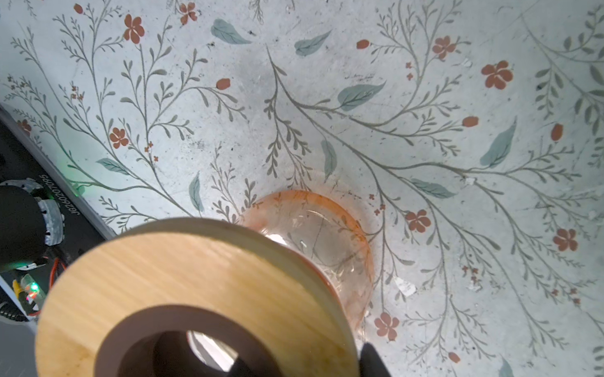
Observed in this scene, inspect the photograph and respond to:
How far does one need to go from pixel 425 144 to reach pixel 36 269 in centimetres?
32.4

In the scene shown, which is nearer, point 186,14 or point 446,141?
point 446,141

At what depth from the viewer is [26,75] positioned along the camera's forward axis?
24.1 cm

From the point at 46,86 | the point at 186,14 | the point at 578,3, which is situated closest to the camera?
the point at 578,3

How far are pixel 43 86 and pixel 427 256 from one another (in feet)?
1.071

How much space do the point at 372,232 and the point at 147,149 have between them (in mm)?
182

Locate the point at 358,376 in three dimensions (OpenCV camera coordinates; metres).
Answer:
(0.015, 0.047, 0.072)

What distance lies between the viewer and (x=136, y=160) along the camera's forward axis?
22.5cm

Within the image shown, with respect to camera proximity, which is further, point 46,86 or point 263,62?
point 46,86

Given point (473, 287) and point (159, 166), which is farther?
point (159, 166)

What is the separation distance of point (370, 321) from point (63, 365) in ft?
0.554

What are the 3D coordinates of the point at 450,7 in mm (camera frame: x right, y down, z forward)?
(92, -104, 173)

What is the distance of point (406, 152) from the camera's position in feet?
0.599

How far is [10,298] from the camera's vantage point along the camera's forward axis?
264mm

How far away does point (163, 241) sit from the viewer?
0.073m

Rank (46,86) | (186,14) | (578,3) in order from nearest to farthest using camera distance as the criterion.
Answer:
1. (578,3)
2. (186,14)
3. (46,86)

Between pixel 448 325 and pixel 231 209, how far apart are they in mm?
172

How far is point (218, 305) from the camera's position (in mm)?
73

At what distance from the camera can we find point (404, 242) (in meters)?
0.186

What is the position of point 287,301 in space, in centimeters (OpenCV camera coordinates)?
(-0.4, 2.7, 7.0)

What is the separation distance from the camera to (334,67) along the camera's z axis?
7.45 inches

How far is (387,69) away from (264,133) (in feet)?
0.301

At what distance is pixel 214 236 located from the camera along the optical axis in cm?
7.3
